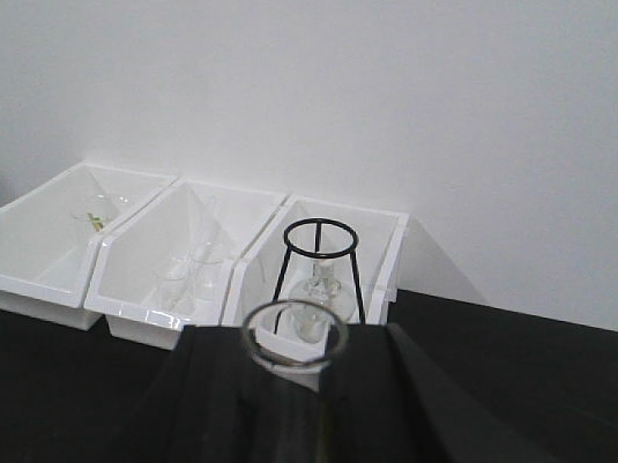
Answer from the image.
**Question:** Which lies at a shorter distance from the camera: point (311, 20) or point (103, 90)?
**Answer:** Point (311, 20)

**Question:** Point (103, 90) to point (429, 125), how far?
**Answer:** About 0.431m

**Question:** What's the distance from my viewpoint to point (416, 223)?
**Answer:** About 0.719m

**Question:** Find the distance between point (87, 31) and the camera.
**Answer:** About 0.717m

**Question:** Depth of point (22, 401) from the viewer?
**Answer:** About 0.563m

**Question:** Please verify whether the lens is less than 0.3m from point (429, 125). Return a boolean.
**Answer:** False

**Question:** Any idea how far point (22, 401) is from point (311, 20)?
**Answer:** About 0.505m

